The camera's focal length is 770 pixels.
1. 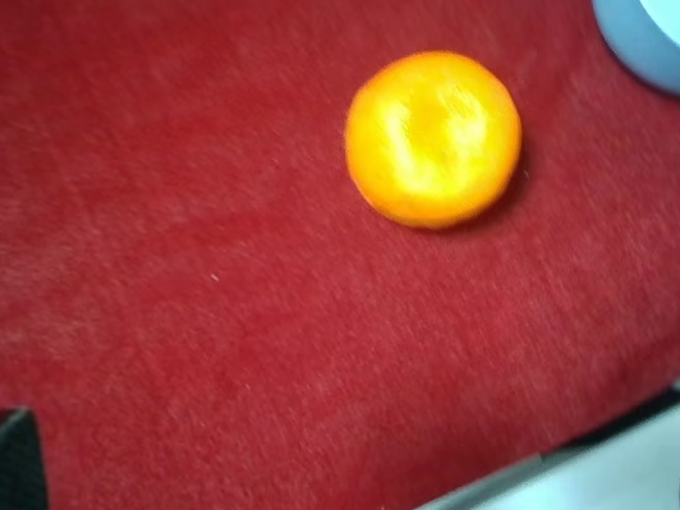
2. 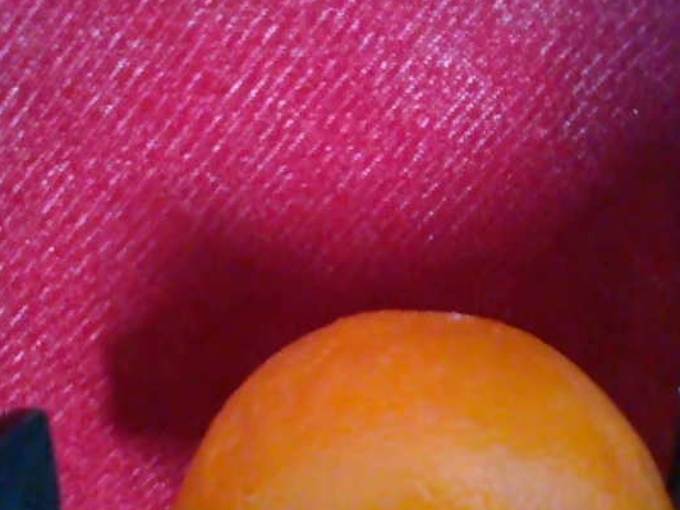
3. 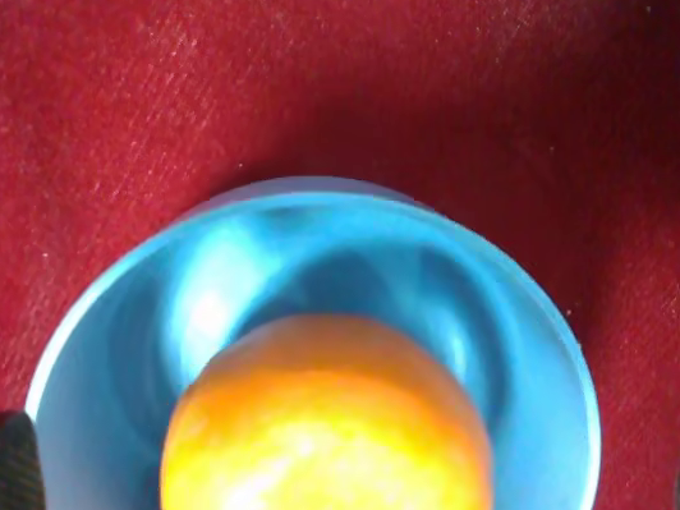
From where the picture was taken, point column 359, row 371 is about 15.9 centimeters away.
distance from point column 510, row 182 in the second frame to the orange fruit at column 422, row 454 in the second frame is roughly 5.6 centimeters
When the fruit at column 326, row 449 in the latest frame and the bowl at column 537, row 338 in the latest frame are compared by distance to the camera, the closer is the fruit.
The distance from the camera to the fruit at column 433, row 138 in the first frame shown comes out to 30.9 centimeters.
